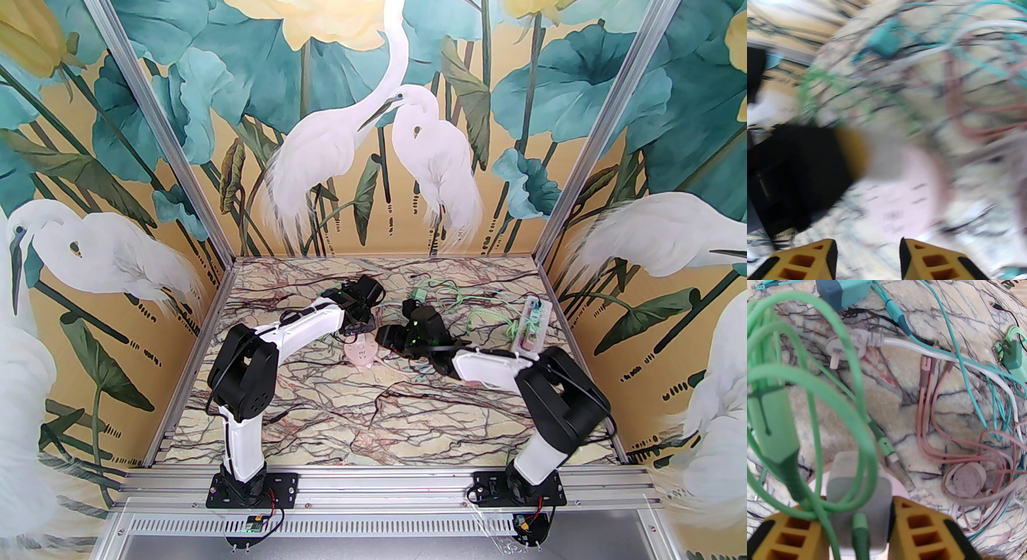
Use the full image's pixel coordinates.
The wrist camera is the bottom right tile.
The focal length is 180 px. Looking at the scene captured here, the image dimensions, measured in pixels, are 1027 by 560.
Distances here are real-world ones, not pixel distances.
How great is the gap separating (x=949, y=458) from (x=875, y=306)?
0.580ft

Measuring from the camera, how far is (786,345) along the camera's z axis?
142 mm

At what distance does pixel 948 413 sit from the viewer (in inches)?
7.21

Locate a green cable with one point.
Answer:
(781, 433)

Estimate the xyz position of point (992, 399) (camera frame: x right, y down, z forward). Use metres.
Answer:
(0.134, -0.024, 0.195)

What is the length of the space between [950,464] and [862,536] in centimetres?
14.6

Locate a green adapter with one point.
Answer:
[1015,358]

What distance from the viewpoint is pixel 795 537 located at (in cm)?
5.2

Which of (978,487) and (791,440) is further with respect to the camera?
(978,487)

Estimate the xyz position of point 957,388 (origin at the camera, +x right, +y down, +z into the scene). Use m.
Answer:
(0.077, -0.033, 0.185)

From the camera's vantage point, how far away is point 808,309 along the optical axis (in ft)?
0.48

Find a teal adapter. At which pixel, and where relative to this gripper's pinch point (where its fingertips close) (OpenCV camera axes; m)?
[841,289], offset (-0.014, -0.149, 0.024)

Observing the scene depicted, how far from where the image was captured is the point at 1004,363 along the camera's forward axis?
0.645 feet

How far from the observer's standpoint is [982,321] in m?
0.20

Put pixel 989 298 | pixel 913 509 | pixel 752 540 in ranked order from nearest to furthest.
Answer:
pixel 752 540 → pixel 913 509 → pixel 989 298

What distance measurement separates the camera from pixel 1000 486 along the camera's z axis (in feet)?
0.70

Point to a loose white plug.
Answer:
(844, 348)

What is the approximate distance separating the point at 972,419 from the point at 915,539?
0.16m

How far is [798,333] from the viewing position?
0.473 ft

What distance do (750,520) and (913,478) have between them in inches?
7.58

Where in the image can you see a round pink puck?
(969, 475)

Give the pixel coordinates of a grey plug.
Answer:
[845,488]

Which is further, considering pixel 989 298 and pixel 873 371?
pixel 989 298
